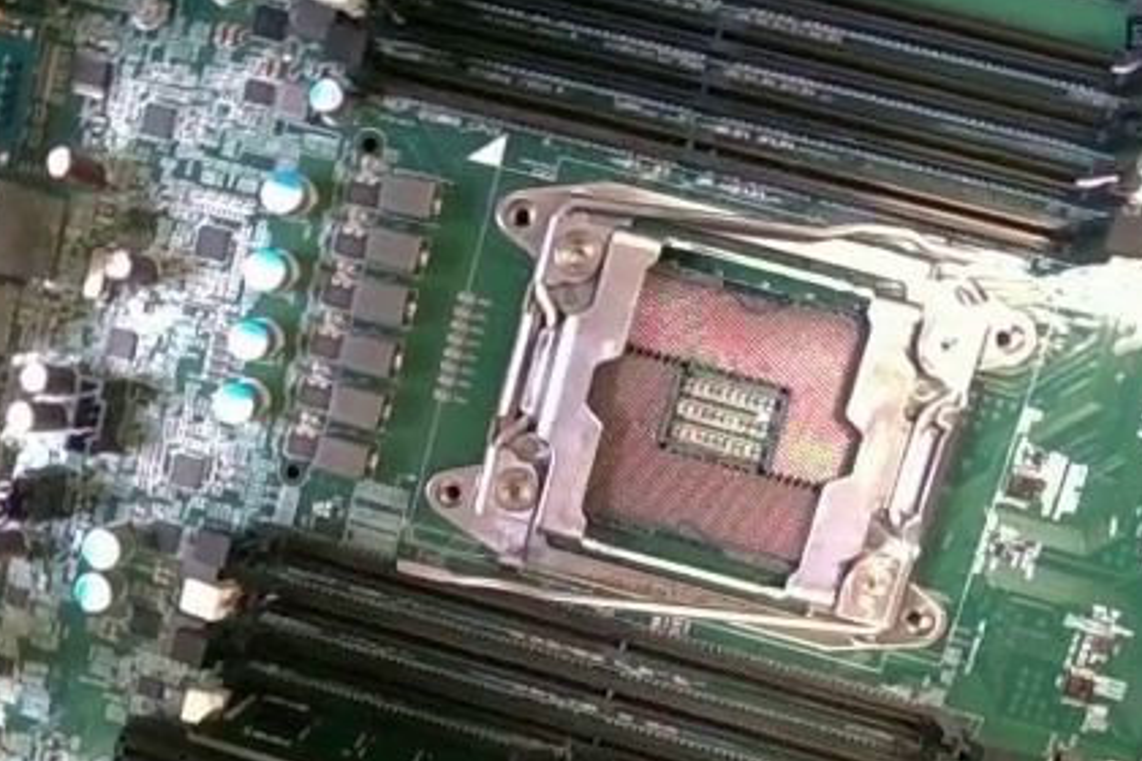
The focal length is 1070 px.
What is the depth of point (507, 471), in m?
0.20
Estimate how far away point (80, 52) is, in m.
0.21
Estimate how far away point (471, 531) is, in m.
0.21
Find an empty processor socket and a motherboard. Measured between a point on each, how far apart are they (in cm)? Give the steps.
Empty processor socket: pixel (743, 395), depth ~ 20.3 cm
Motherboard: pixel (1137, 631), depth ~ 20.0 cm
Gap in the image plane ~ 8.6 cm
Depth gap = 20.3 - 20.0 = 0.3 cm
Total distance = sqrt(gap in the image plane**2 + depth gap**2) = sqrt(8.6**2 + 0.3**2) = 8.6 cm
